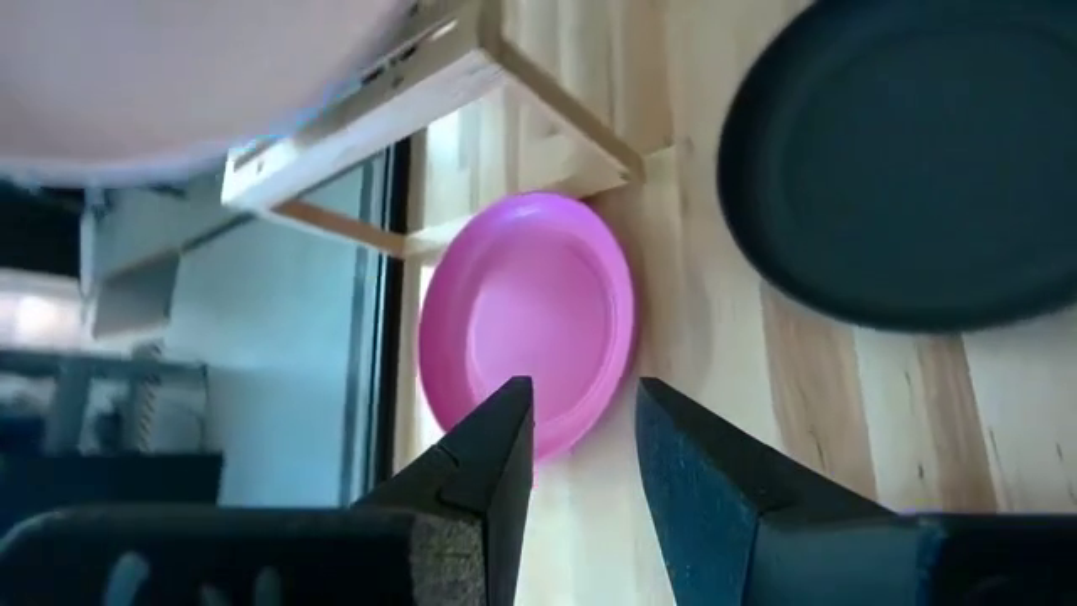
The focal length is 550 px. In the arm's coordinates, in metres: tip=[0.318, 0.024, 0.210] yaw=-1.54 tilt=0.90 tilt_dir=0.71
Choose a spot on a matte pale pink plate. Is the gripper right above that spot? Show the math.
Matte pale pink plate: pixel (529, 308)
Going straight down, the gripper lands at: (835, 450)
Gap right in the picture ≈ -0.190 m
Gap up in the picture ≈ 0.109 m
Picture right, in the arm's axes = (cos(yaw), sin(yaw)) = (cos(-1.54), sin(-1.54)) = (0.031, -1.000)
Picture up, in the arm's axes = (-sin(yaw), cos(yaw)) = (1.000, 0.031)
Move = gap right × picture right + gap up × picture up = -0.190 × (0.031, -1.000) + 0.109 × (1.000, 0.031) = (0.103, 0.193) m
New position = tip + move = (0.318, 0.024) + (0.103, 0.193) = (0.421, 0.217) m
Length of the move = √(0.103² + 0.193²) = 0.219 m
Lined up (within 0.02 m)? 0.219 ≥ 0.02, so no
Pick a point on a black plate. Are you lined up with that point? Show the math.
Black plate: pixel (899, 150)
Going straight down, the gripper lands at: (835, 450)
Gap right in the picture ≈ 0.055 m
Gap up in the picture ≈ 0.145 m
Picture right, in the arm's axes = (cos(yaw), sin(yaw)) = (cos(-1.54), sin(-1.54)) = (0.031, -1.000)
Picture up, in the arm's axes = (-sin(yaw), cos(yaw)) = (1.000, 0.031)
Move = gap right × picture right + gap up × picture up = 0.055 × (0.031, -1.000) + 0.145 × (1.000, 0.031) = (0.147, -0.051) m
New position = tip + move = (0.318, 0.024) + (0.147, -0.051) = (0.465, -0.027) m
Length of the move = √(0.147² + (-0.051)²) = 0.156 m
Lined up (within 0.02 m)? 0.156 ≥ 0.02, so no
